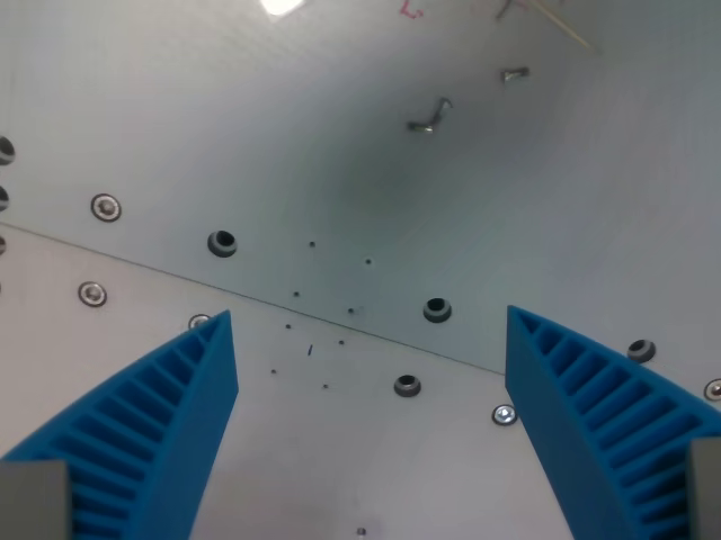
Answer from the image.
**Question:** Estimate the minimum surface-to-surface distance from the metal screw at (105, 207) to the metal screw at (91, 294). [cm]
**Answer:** 4.3 centimeters

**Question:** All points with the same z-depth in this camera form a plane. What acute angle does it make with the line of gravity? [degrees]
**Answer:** 66°

